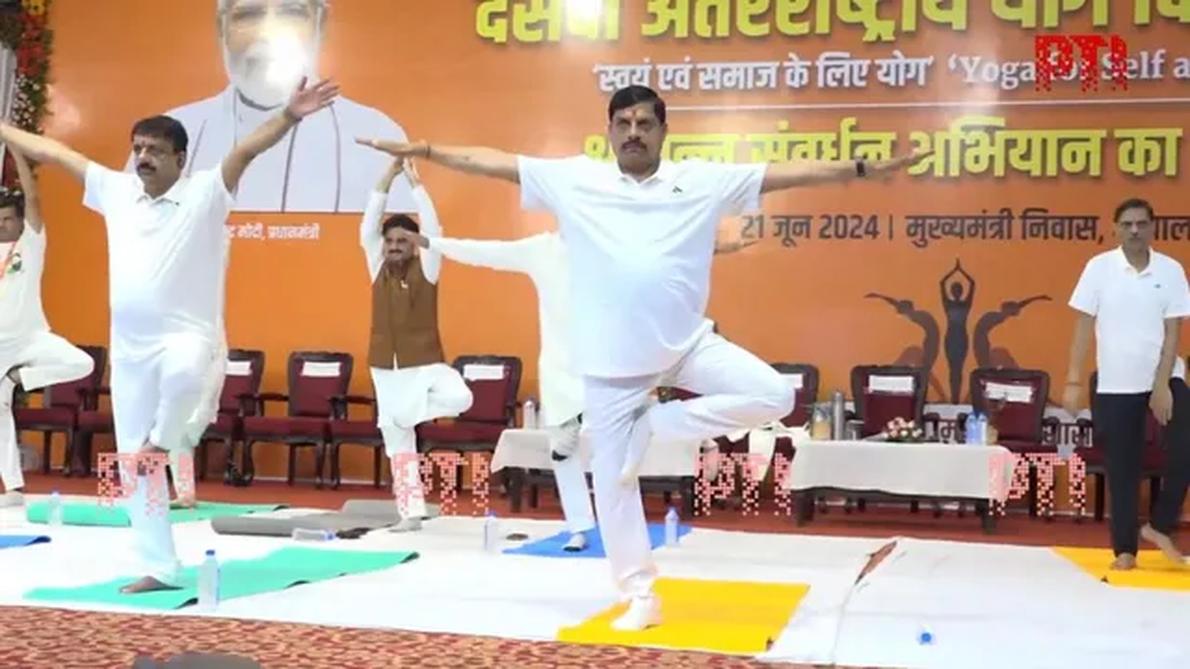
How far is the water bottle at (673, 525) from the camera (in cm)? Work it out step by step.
Endpoints: (671, 506), (672, 545)
Real span: about 20.8 cm
Apparent span = sqrt((672 - 671)^2 + (545 - 506)^2) = 39 px
Focal length: about 1390 px
Depth = focal length * real span / apparent span = 1390 * 20.8 / 39 = 741.3 cm
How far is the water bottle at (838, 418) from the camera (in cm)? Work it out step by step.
Endpoints: (838, 390), (838, 440)
Real span: about 32.4 cm
Apparent span = 440 - 390 = 50 px
Depth = focal length * real span / apparent span = 1390 * 32.4 / 50 = 900.7 cm
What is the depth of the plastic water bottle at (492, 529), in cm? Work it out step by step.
Endpoints: (491, 510), (491, 553)
Real span: about 21.3 cm
Apparent span = 553 - 510 = 43 px
Depth = focal length * real span / apparent span = 1390 * 21.3 / 43 = 688.5 cm
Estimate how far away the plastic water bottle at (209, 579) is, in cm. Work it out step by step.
Endpoints: (209, 548), (207, 609)
Real span: about 20.9 cm
Apparent span = sqrt((209 - 207)^2 + (609 - 548)^2) = 61 px
Depth = focal length * real span / apparent span = 1390 * 20.9 / 61 = 476.2 cm
